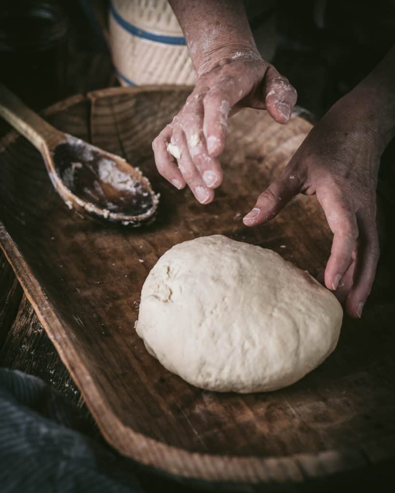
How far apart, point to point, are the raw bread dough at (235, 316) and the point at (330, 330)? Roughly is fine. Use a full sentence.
The segment joining the raw bread dough at (235, 316) and the point at (330, 330) has a length of 9 centimetres.
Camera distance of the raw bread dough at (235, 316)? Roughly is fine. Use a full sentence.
Looking through the camera, the raw bread dough at (235, 316) is about 63 centimetres away.
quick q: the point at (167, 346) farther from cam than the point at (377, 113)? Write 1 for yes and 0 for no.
0
